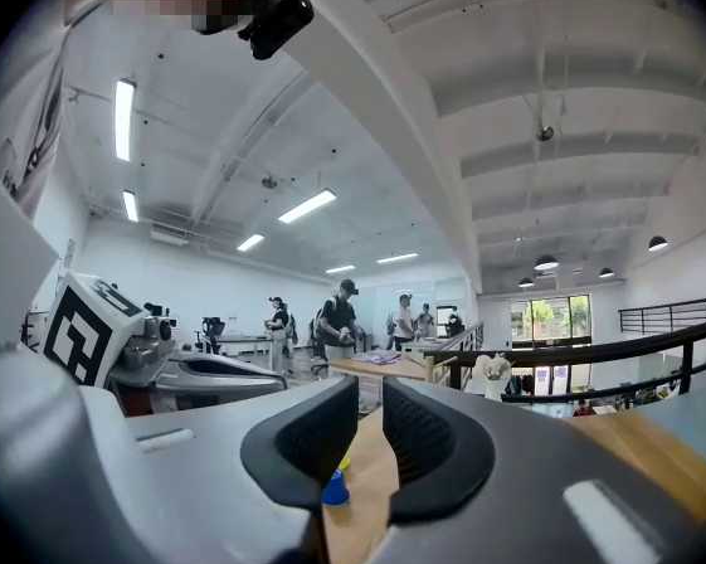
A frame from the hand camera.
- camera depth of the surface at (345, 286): 249.2 centimetres
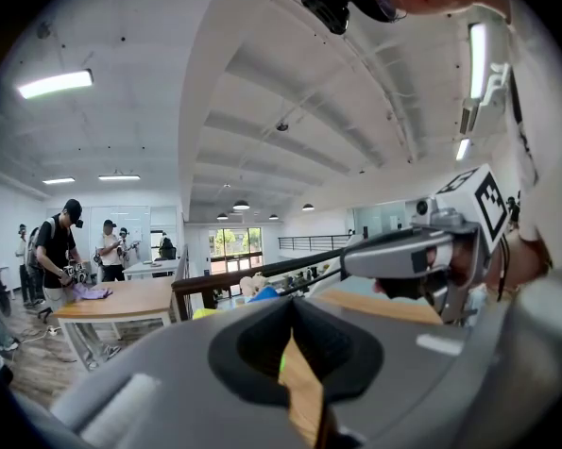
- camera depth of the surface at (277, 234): 732.0 centimetres
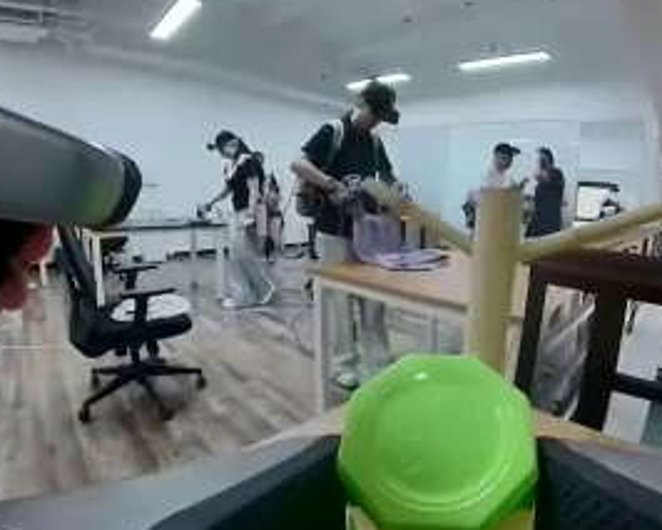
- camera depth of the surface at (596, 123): 402.2 centimetres
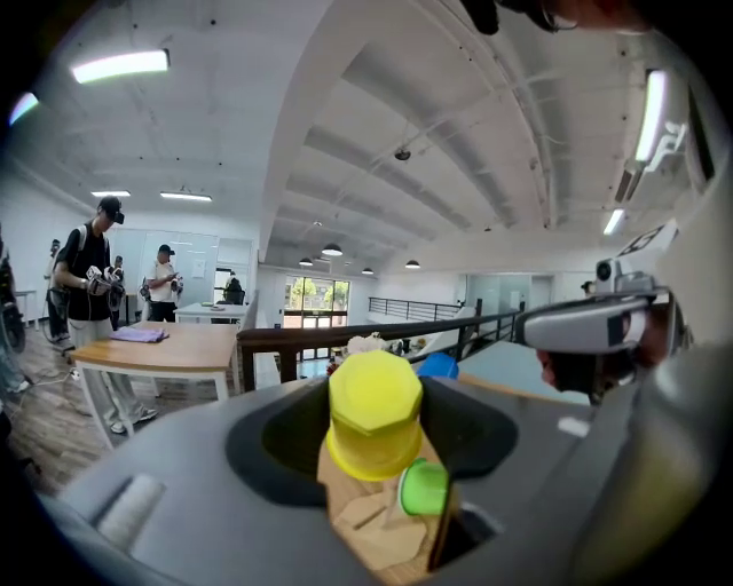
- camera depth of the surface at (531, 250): 407.5 centimetres
